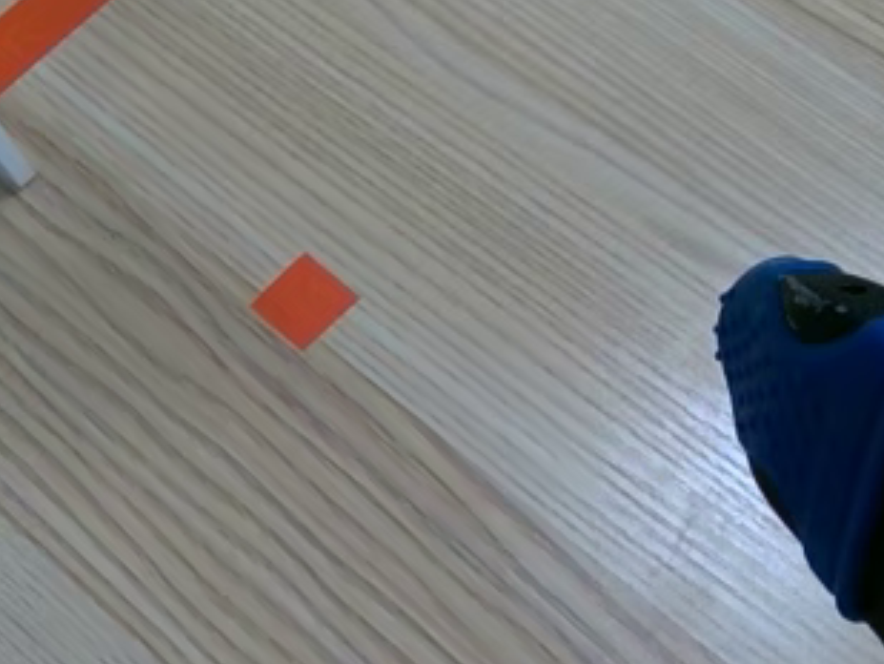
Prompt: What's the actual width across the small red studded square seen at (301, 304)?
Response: 2.0 cm

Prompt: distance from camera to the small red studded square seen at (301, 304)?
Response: 28.7 cm

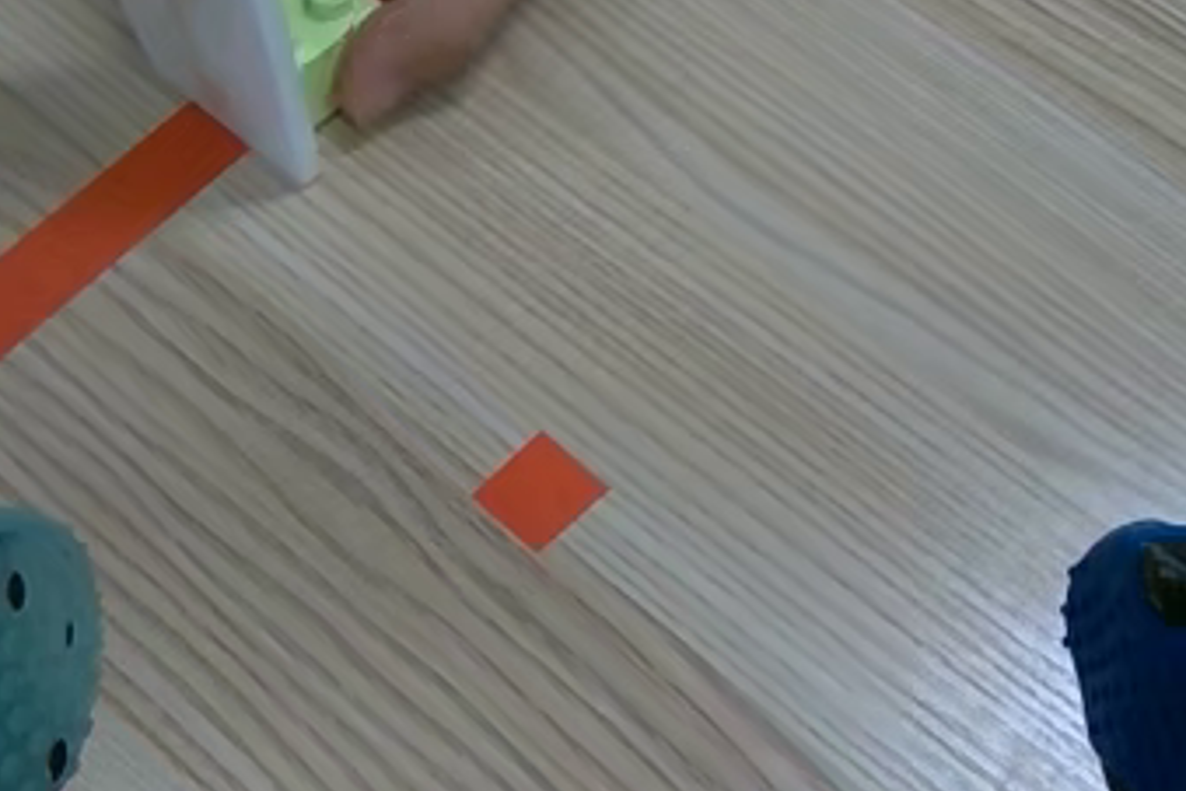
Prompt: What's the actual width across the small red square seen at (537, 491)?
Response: 1.9 cm

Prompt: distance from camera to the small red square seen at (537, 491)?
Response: 28.1 cm

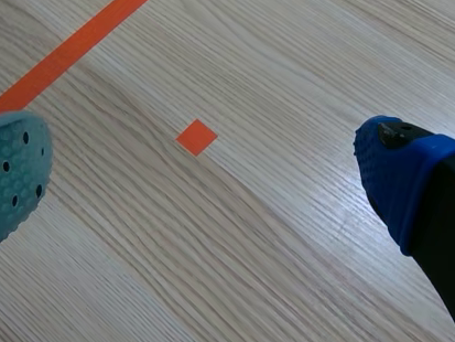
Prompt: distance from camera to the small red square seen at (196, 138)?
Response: 28.7 cm

